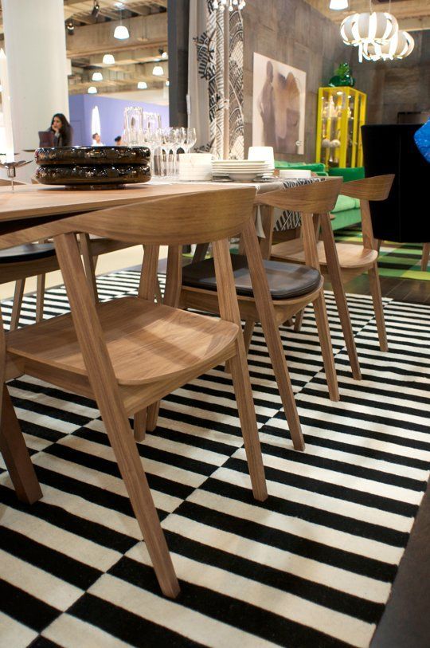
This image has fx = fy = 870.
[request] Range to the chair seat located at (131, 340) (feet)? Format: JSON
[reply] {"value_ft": 6.4}
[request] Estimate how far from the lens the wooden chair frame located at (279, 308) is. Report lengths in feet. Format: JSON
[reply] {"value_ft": 7.7}
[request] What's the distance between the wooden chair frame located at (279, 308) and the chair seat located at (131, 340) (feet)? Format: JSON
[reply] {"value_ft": 1.8}
